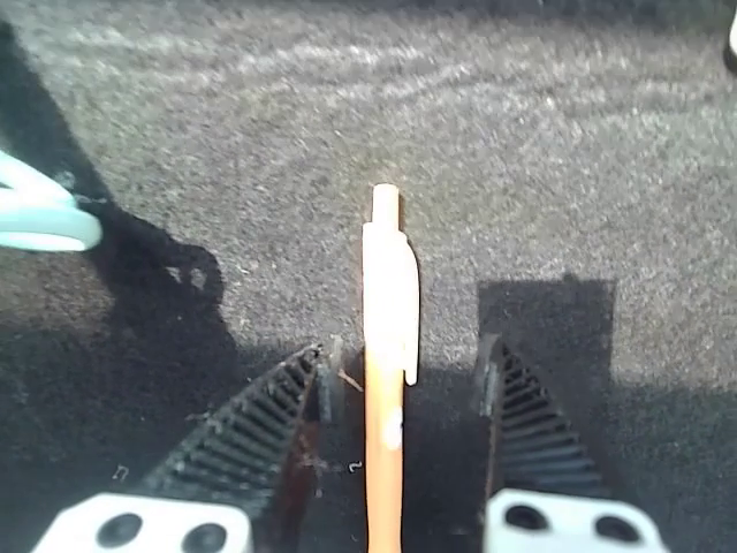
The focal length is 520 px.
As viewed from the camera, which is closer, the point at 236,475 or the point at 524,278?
the point at 236,475

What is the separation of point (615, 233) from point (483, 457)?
0.266 ft

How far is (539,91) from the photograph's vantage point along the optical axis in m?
0.127

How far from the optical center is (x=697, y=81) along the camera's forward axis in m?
0.127

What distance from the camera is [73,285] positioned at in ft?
0.498

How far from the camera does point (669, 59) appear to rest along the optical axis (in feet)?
0.413

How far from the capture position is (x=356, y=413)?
16.1cm

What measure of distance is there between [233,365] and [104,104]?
8.0 centimetres

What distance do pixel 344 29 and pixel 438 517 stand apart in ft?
0.499

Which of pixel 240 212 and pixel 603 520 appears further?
pixel 240 212

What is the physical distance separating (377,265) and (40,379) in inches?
4.51

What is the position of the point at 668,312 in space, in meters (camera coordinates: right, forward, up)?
(0.080, 0.148, -0.010)

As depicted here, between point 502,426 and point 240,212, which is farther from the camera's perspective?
point 240,212

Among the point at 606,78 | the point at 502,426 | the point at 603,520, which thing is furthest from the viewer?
the point at 606,78

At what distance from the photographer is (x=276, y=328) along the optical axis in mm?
154

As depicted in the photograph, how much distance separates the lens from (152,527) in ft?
0.252

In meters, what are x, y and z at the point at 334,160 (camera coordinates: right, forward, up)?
(-0.013, 0.135, 0.030)

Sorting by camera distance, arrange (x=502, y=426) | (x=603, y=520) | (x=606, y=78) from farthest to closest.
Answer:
(x=606, y=78), (x=502, y=426), (x=603, y=520)

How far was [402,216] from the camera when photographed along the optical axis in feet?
0.461

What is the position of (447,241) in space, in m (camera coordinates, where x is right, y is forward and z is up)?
(0.017, 0.142, 0.010)

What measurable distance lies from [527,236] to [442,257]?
0.077 ft

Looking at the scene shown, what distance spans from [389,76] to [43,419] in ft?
0.502

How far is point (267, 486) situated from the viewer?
0.093 metres
